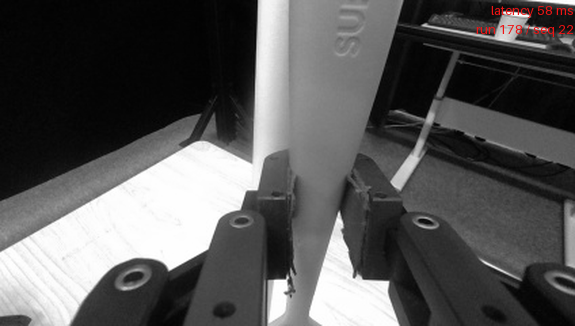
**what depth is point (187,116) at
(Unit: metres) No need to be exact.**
1.7 metres from the camera.

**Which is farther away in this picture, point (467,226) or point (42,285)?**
That would be point (467,226).

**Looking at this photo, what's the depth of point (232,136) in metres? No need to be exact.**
Looks like 1.7 metres.

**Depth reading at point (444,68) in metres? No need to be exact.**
Depth: 1.7 metres.

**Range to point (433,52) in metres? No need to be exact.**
Close to 1.7 metres.

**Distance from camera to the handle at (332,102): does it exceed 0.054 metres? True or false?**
true

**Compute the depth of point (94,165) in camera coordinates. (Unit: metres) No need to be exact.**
1.4 metres from the camera.

